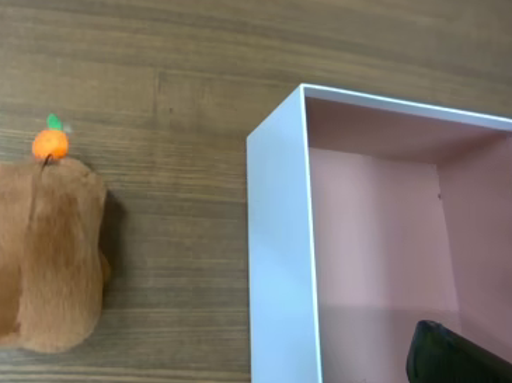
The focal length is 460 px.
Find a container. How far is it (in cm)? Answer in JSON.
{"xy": [403, 229], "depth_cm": 38.2}
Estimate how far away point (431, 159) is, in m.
0.396
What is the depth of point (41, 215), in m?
0.225
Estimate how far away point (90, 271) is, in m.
0.239
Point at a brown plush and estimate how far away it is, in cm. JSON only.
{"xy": [31, 278], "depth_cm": 21.4}
